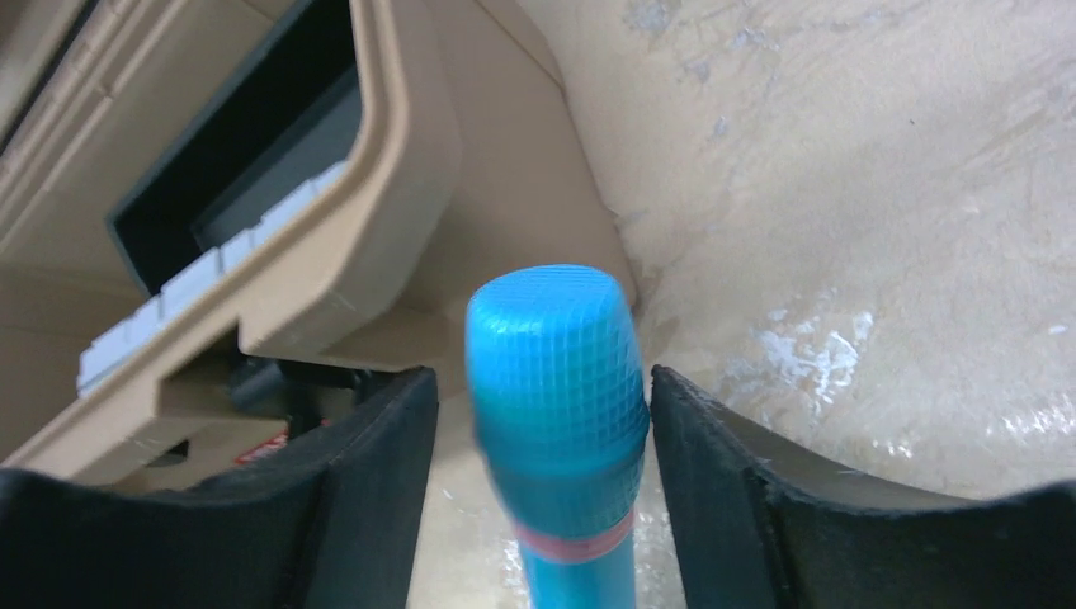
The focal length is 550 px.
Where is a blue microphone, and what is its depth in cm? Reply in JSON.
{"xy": [555, 362], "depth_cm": 11.7}
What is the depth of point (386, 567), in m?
0.10
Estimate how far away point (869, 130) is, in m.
0.23
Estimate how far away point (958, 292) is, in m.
0.20
